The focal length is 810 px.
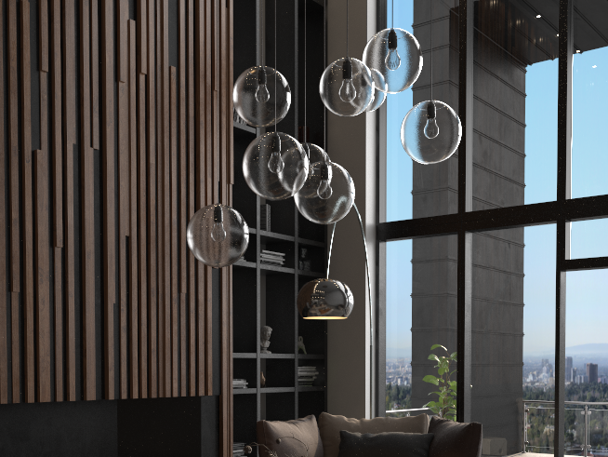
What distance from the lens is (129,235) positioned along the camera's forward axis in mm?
5570

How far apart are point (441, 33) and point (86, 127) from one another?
349 centimetres

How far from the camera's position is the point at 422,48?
300 inches

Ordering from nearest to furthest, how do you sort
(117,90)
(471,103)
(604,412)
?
(117,90) → (471,103) → (604,412)

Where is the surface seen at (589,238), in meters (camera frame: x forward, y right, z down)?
(6.42, 2.22, 0.08)

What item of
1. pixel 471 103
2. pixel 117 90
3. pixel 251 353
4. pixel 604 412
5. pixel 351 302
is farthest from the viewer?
pixel 604 412

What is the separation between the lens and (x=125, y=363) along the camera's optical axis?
539cm

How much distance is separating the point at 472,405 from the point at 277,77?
13.9 feet

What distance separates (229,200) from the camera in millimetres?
6401

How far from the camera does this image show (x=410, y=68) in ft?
10.1

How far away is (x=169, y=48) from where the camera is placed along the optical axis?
6.10m

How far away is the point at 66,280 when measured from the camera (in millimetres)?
5124

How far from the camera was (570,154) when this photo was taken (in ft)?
21.7

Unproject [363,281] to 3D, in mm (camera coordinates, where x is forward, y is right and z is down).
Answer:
(7332, 536, 471)

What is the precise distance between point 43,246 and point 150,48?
1675 mm

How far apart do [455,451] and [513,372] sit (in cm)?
204

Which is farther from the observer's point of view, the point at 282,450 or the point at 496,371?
the point at 496,371

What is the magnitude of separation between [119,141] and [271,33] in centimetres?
257

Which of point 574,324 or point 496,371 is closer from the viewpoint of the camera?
point 496,371

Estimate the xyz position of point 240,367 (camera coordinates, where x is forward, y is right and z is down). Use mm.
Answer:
(6784, -539, 1153)

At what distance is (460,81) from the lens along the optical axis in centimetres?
722

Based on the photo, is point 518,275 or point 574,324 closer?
point 518,275

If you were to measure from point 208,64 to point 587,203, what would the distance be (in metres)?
3.03
